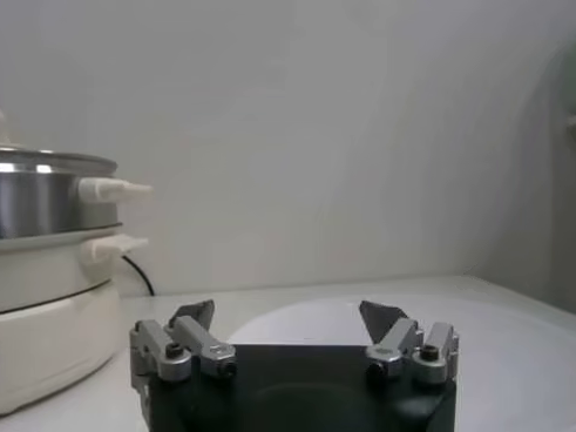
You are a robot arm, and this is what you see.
Say the depth of pixel (174, 248). (in cm) Reply in plain English.
Answer: Pixel (174, 248) has a depth from the camera of 69.6 centimeters.
Is pixel (38, 338) farther from the camera than pixel (412, 248), or is it the other way around? Reply in plain English.
Answer: Of the two, pixel (38, 338) and pixel (412, 248), the farther is pixel (412, 248).
From where this photo was taken, how far away is pixel (121, 67), in cm? Reply in plain English.
Answer: Pixel (121, 67) has a depth from the camera of 67.8 centimeters.
